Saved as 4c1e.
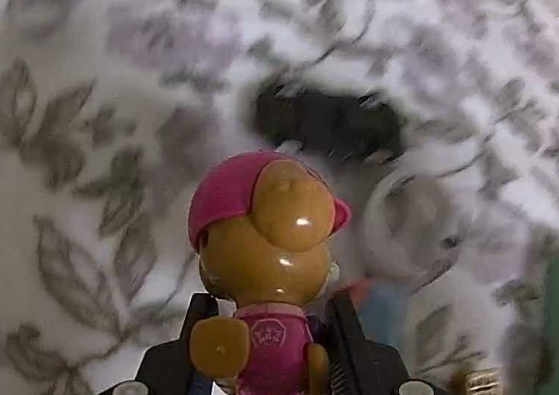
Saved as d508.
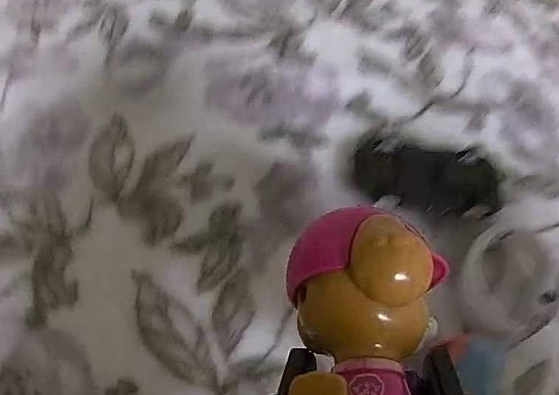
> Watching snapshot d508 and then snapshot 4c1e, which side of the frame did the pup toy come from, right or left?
right
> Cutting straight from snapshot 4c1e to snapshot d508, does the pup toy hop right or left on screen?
right
